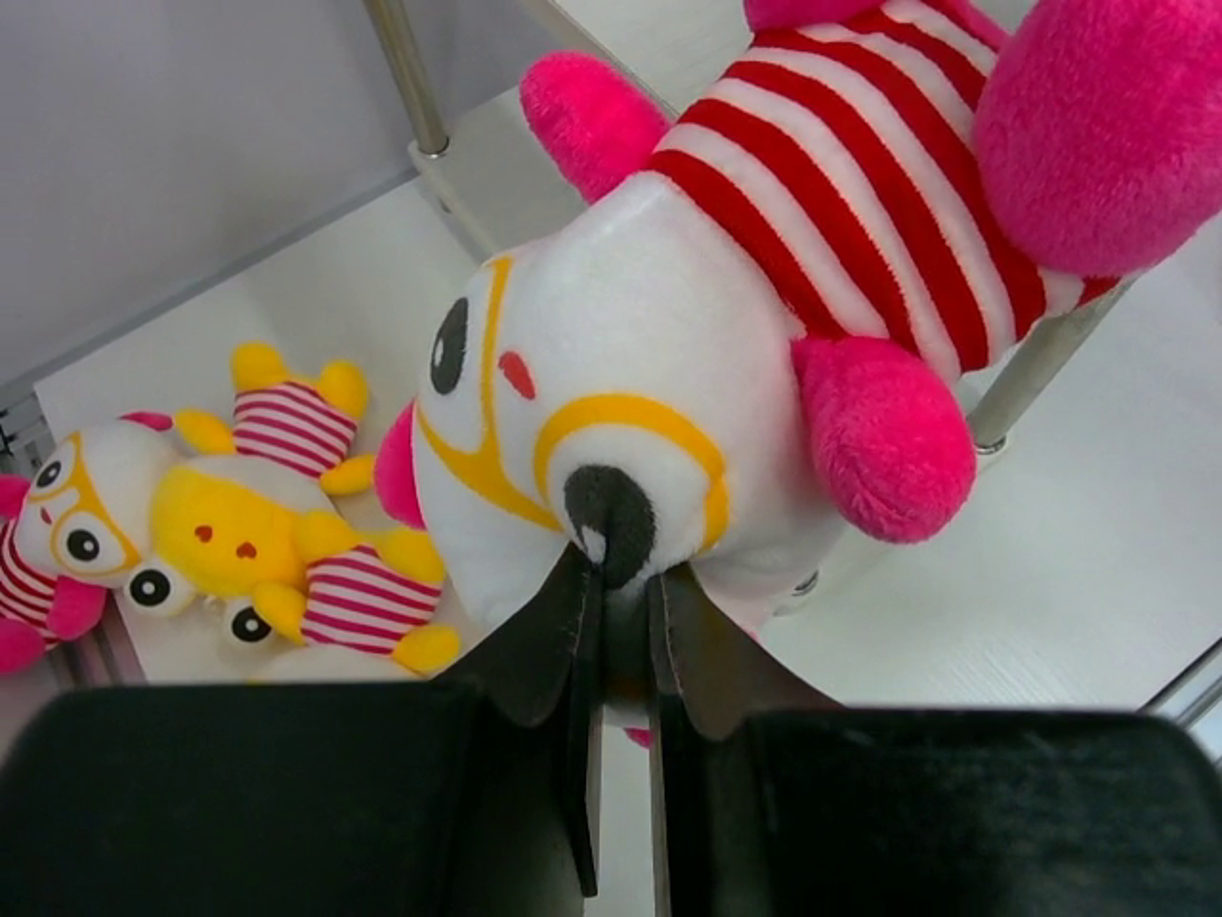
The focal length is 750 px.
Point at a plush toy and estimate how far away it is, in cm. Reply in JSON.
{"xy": [371, 597], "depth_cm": 46.2}
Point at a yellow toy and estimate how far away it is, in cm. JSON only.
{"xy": [294, 421], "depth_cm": 52.5}
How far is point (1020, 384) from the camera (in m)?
0.416
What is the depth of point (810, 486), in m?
0.129
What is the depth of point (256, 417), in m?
0.522
